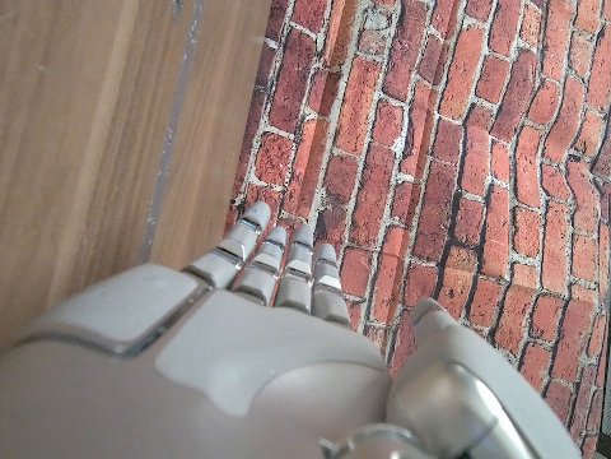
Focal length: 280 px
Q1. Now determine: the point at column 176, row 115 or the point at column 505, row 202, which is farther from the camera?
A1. The point at column 505, row 202

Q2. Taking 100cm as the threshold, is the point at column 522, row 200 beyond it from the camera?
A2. No

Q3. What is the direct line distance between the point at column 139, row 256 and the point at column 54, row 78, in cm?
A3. Roughly 12.7cm

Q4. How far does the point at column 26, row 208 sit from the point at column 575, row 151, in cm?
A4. Roughly 89.4cm

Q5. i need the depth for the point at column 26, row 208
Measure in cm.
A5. Roughly 12.8cm

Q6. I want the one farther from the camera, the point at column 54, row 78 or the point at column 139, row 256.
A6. The point at column 139, row 256

